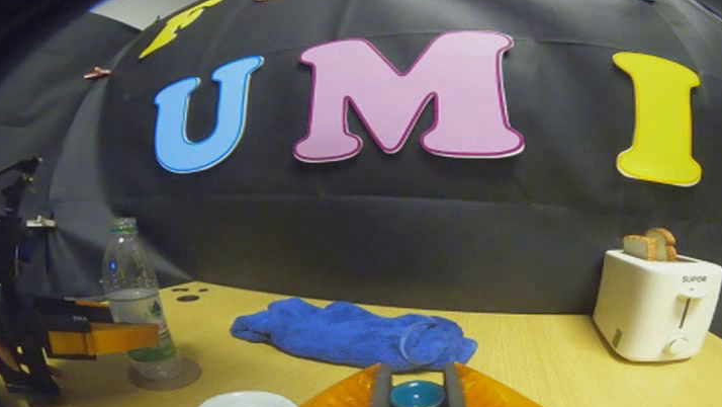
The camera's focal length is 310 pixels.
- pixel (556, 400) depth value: 184 mm.
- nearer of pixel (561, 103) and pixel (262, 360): Pixel (262, 360).
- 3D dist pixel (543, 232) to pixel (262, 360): 458 mm.
